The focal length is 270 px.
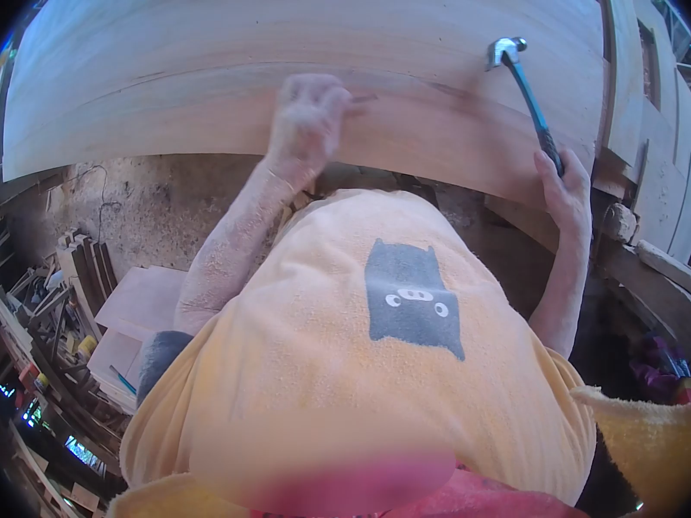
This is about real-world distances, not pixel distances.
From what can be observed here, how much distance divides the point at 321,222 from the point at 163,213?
4.944ft

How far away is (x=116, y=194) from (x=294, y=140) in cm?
181.6

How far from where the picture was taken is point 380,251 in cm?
23.2

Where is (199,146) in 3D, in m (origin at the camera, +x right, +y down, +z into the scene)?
(-0.223, -0.170, 0.335)

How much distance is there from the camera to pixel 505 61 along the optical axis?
0.749 feet

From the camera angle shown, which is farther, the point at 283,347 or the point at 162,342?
the point at 162,342

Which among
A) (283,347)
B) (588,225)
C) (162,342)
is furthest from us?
(588,225)

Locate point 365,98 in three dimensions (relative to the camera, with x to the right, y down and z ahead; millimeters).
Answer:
(25, -209, 299)

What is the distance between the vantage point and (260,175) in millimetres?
302

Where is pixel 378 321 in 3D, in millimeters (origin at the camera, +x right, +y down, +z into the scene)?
(21, 41, 169)

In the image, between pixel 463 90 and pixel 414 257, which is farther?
pixel 463 90

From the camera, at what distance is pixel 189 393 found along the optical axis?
5.36 inches

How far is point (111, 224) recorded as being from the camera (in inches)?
52.93

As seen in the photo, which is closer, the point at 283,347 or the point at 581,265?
the point at 283,347

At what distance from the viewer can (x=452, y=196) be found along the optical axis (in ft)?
4.254

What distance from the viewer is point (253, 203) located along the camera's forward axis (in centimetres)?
30.4

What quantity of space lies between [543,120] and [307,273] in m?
0.361

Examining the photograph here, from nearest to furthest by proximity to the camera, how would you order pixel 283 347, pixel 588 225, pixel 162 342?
pixel 283 347, pixel 162 342, pixel 588 225

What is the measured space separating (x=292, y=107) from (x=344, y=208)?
0.431 ft

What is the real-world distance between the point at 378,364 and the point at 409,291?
64 millimetres

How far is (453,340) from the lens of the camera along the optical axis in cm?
16.5

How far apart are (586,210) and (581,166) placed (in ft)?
0.200

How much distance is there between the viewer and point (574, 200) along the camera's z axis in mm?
247
